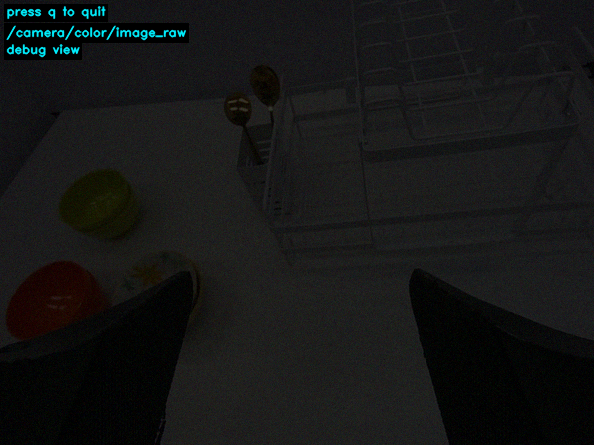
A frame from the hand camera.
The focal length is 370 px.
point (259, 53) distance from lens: 27.4 inches
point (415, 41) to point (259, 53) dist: 11.3 inches
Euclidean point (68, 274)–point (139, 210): 6.4 inches
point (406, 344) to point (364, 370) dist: 2.3 inches
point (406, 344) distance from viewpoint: 17.1 inches
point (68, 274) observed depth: 20.6 inches
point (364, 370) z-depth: 16.9 inches
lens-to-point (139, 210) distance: 25.4 inches
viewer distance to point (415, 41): 25.2 inches
